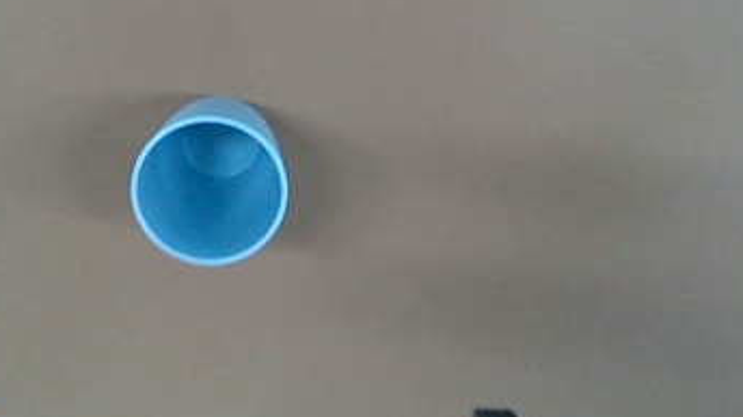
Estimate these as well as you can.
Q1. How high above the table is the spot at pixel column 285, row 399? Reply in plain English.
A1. Measured up from the table, the spot at pixel column 285, row 399 is at 0.0 inches.

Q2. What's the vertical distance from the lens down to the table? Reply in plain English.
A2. The lens's height over the table is 19.9 inches.

